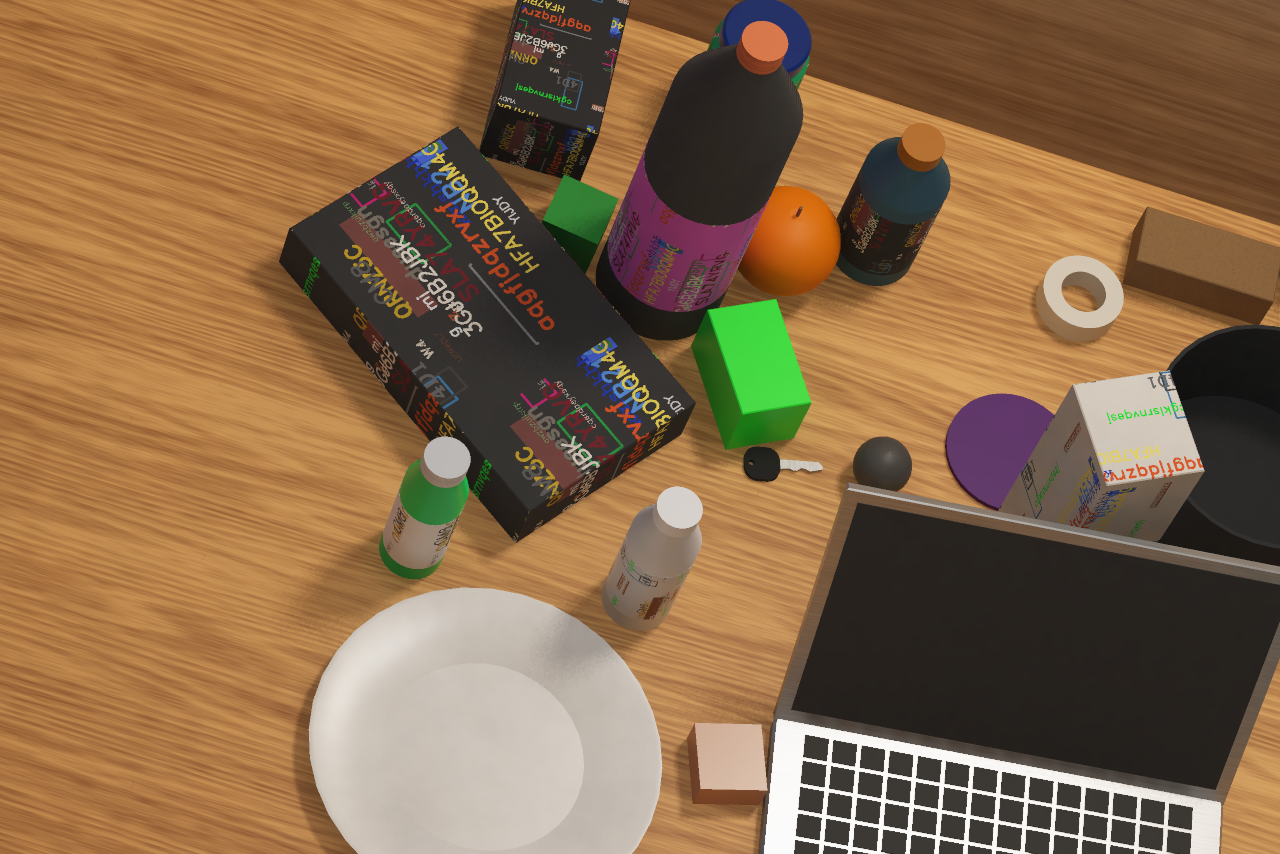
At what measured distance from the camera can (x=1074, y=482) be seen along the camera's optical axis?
3451 millimetres

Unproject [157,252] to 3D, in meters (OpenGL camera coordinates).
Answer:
(-0.321, 0.116, -3.575)

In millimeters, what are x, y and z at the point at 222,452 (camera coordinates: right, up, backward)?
(-273, -17, -3514)

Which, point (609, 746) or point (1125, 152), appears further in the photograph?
point (1125, 152)

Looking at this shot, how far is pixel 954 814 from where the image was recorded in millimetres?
3490

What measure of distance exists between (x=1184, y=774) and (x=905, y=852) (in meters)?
0.199

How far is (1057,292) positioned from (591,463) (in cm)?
38.1

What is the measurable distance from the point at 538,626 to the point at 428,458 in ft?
0.523

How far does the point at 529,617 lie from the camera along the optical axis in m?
3.490

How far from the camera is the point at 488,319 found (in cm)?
355.1

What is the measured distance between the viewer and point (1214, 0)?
395.4 centimetres

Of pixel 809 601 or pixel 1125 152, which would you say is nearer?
pixel 809 601

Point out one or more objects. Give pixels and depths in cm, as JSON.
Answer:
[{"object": "box", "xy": [486, 331], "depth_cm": 354.7}]

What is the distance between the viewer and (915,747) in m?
3.507

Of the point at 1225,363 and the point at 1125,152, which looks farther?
the point at 1125,152

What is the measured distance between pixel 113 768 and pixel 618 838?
0.324 meters

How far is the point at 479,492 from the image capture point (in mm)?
3532

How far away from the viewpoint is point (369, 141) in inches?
143.77
